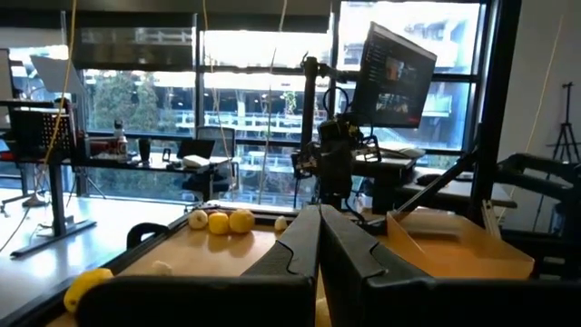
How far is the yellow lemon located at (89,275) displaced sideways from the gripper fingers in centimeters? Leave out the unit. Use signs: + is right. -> -29.7
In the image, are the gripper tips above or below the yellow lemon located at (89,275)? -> above
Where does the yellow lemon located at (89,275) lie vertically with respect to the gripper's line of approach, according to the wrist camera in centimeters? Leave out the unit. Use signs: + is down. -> +22.8
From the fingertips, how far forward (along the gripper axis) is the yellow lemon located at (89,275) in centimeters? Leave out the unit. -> 23.4
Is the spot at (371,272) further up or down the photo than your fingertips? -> down
